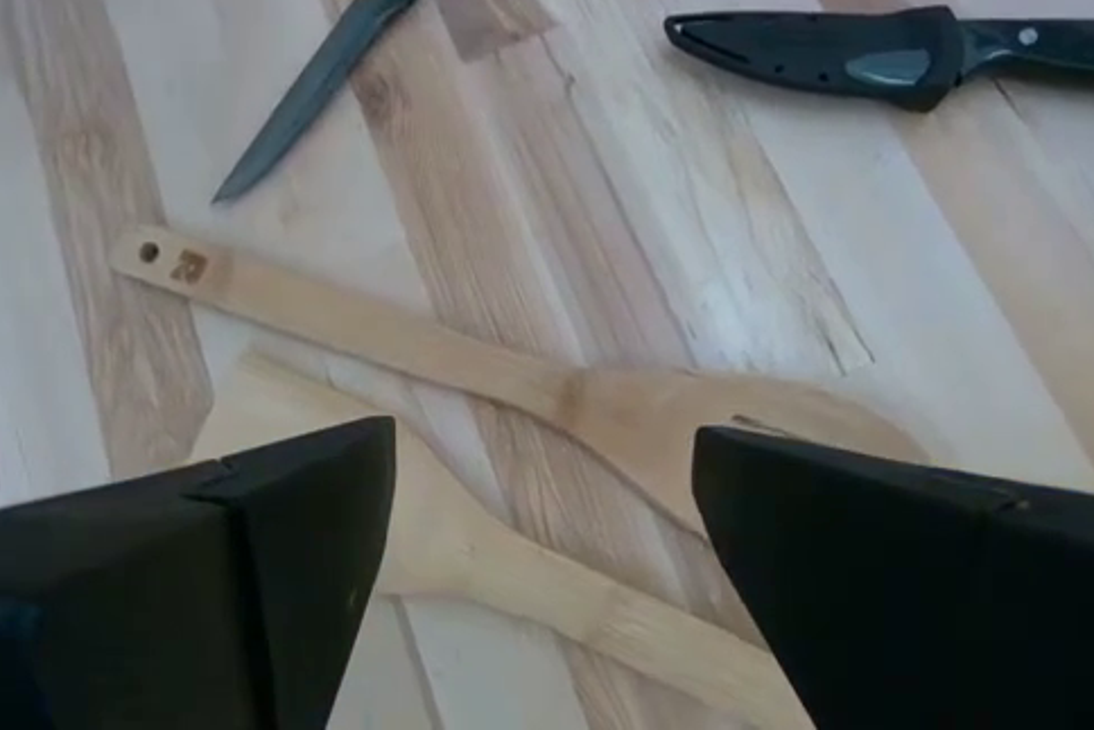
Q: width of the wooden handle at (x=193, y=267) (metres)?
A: 0.021 metres
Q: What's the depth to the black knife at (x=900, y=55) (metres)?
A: 0.252 metres
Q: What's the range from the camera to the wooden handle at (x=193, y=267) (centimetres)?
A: 28.3 centimetres
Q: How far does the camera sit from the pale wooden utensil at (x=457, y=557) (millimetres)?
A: 246 millimetres
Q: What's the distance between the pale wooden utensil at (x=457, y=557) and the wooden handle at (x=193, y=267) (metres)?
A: 0.148 metres
